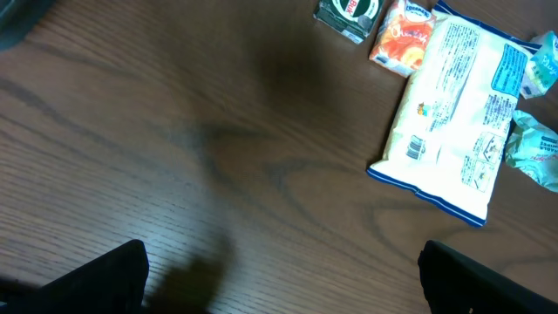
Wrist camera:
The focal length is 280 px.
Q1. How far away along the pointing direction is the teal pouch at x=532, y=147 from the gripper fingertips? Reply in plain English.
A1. The fingertips would come level with the teal pouch at x=532, y=147 after a forward move of 229mm.

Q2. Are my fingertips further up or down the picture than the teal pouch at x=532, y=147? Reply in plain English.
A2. In the picture, the fingertips appear further down.

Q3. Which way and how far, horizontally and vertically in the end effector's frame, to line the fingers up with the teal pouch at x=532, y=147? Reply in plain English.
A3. To line the gripper up with the teal pouch at x=532, y=147 in its own frame, it should move 294mm right and 62mm down.

